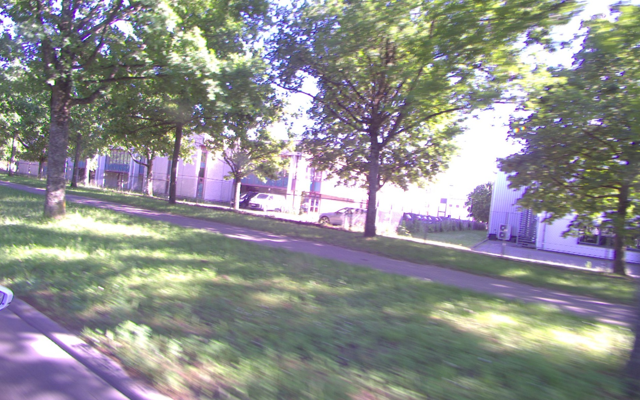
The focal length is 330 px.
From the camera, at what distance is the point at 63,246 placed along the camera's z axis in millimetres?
6180

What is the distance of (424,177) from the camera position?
18.7 m

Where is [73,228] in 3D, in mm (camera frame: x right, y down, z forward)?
(-6276, 480, 8325)

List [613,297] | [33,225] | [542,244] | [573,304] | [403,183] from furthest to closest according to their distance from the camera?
[542,244], [403,183], [33,225], [613,297], [573,304]

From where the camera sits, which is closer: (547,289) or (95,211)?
(547,289)

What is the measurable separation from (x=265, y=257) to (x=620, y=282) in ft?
33.3

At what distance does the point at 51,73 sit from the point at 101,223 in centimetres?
388

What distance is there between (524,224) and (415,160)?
18.1m

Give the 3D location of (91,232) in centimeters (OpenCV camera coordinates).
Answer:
(-552, 55, 788)

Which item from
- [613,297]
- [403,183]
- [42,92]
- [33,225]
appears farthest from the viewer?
[403,183]

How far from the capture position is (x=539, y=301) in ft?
20.3

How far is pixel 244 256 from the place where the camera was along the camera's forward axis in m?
7.20

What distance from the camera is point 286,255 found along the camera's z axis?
757 cm

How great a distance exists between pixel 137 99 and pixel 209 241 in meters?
9.41

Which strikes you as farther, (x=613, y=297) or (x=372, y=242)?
(x=372, y=242)

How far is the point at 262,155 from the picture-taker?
2201cm

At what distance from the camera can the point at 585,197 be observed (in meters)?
13.2

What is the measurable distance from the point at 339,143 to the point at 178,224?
932 cm

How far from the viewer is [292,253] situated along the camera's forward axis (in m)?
7.85

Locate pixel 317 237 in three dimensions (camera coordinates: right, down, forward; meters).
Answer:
(-0.13, 0.99, 11.69)

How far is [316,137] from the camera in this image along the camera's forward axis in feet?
57.7

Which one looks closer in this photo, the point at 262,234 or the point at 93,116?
the point at 262,234

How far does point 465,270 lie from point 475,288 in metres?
1.92
